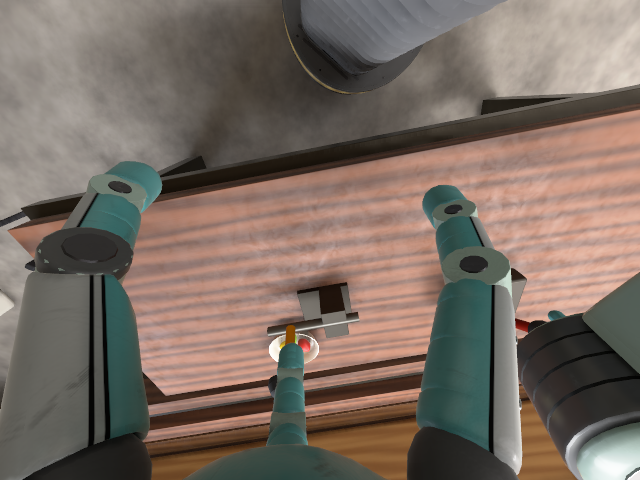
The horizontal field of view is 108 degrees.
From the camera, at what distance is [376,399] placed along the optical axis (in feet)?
3.549

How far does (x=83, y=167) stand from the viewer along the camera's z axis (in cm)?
123.6

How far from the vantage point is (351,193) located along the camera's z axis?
1.702ft

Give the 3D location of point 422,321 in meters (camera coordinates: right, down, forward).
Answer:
(0.325, 0.259, 0.743)

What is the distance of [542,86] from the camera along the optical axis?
117.8cm

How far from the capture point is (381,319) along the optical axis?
2.386 feet

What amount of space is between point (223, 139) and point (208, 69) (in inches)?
11.58

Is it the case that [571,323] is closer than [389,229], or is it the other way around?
[571,323]

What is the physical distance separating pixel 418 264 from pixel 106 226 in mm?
652

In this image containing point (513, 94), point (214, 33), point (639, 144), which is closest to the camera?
point (639, 144)

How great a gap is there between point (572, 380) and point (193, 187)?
64.6 cm

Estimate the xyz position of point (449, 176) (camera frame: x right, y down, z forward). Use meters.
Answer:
(0.283, -0.139, 0.513)

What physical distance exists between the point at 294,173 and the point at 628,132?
0.704 meters

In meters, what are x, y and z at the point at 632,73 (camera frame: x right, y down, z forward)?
(1.566, -0.834, 1.174)

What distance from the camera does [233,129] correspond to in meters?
1.190

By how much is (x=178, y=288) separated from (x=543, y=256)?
990mm

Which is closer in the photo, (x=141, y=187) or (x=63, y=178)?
(x=141, y=187)

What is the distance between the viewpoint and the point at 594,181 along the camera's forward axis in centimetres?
54.0

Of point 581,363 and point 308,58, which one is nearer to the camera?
point 581,363

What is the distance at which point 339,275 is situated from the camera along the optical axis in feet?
2.071

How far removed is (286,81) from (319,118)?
0.721 ft

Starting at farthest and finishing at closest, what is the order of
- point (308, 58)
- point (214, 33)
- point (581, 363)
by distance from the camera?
point (214, 33)
point (308, 58)
point (581, 363)

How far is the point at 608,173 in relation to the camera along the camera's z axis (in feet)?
1.745
